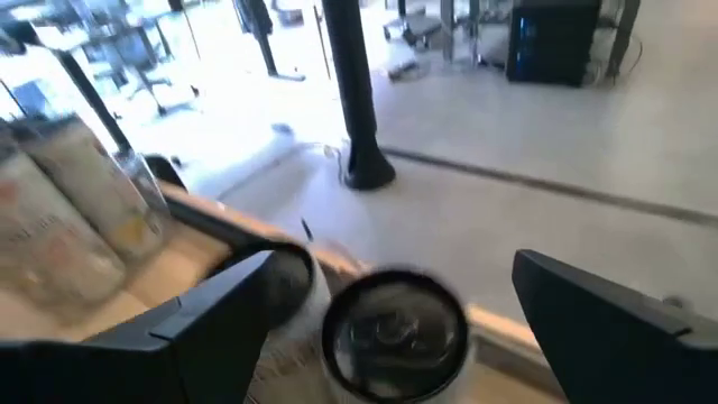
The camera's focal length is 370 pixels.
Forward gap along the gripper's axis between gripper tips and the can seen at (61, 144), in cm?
21.6 cm
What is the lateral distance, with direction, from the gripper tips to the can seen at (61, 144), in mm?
277 mm left
